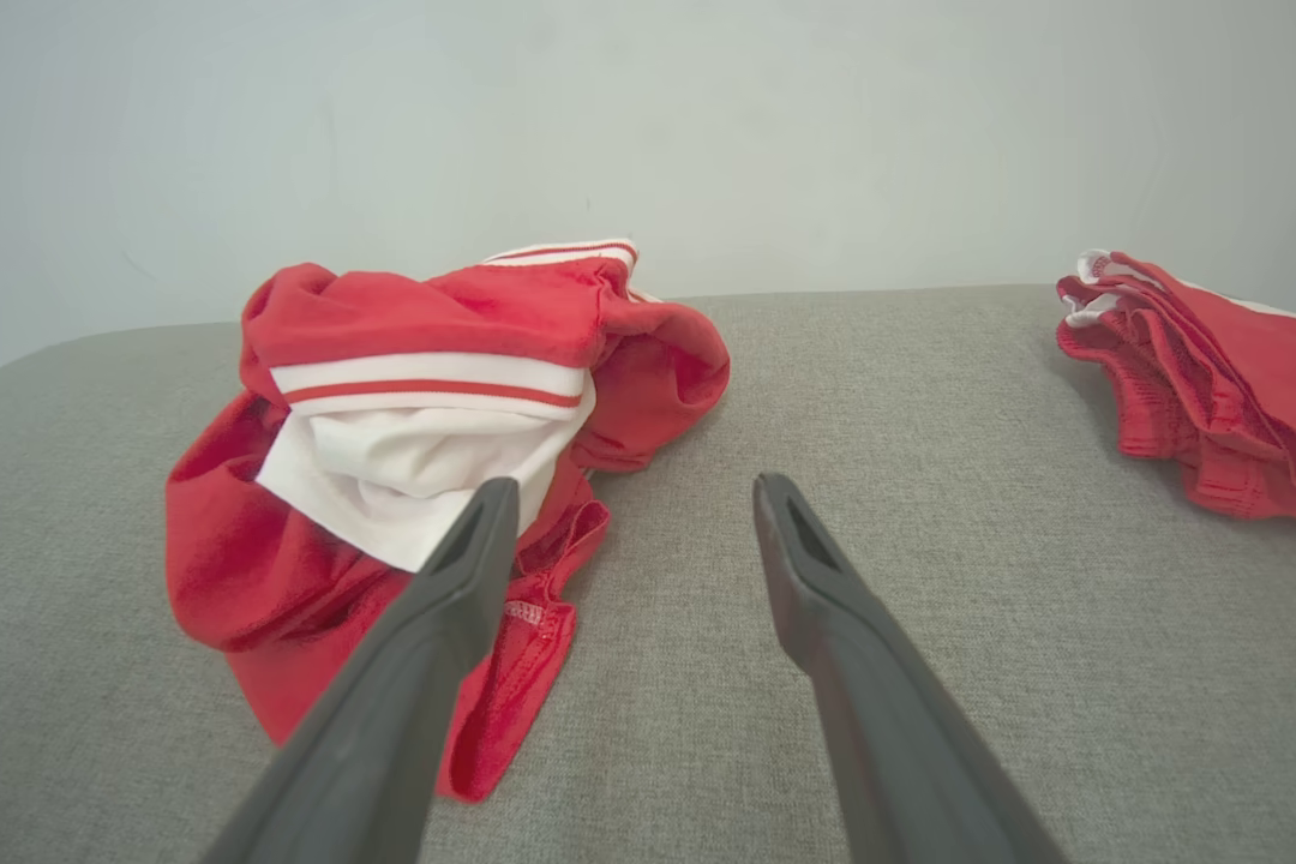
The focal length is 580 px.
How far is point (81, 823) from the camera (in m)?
0.174
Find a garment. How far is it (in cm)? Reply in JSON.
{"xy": [508, 367], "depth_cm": 17.3}
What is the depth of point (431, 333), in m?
0.170
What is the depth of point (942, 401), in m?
0.286
